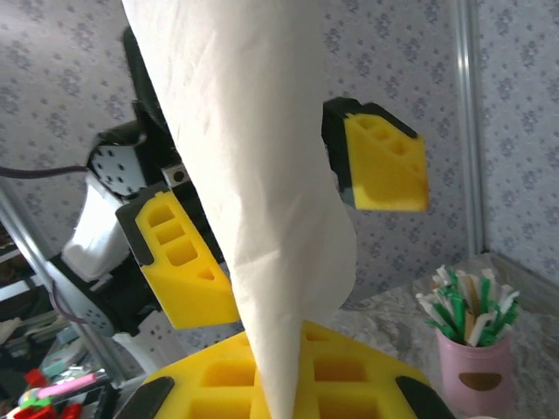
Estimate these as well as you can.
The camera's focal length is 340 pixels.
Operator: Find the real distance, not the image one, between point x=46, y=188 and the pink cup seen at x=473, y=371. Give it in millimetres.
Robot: ~843 mm.
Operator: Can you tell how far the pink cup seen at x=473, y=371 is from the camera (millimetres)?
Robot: ~513 mm.
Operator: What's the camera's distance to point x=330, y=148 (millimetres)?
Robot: ~207 mm.
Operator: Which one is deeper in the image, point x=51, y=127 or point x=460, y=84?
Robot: Point x=460, y=84.
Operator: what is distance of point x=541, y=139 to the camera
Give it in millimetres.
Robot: ~673 mm.
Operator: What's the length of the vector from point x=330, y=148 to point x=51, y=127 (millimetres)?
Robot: ~668 mm.
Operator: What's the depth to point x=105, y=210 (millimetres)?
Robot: ~344 mm.
